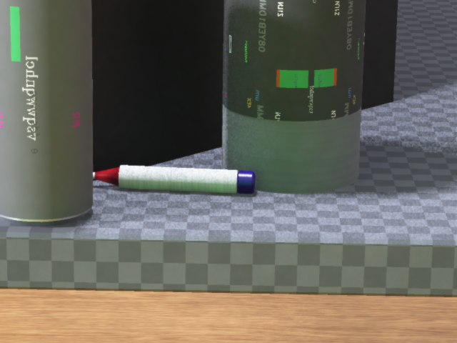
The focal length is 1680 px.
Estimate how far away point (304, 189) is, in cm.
89.3
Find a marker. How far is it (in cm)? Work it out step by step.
Pixel: (179, 179)
Edge pixels: (173, 190), (174, 168)
Size in pixels = sqrt((174 - 173)^2 + (190 - 168)^2) = 22 px
Actual size: about 1.2 cm
Distance = focal length * actual size / size in pixels = 1680 * 1.2 / 22 = 91.6 cm
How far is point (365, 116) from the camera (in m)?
1.045
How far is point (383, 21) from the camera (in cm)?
105.6
